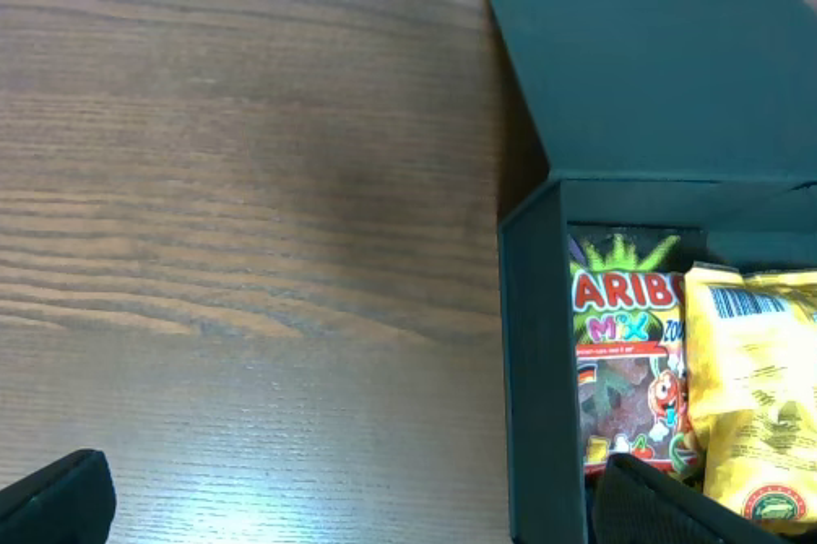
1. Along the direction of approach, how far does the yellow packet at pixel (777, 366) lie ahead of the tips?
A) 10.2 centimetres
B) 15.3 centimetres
B
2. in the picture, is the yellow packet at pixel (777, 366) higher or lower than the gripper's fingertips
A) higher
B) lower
A
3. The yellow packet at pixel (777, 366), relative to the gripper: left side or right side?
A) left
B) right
B
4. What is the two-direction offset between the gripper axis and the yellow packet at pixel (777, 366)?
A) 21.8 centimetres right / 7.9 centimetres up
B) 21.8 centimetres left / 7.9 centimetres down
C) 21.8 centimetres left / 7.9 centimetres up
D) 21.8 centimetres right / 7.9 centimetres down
D
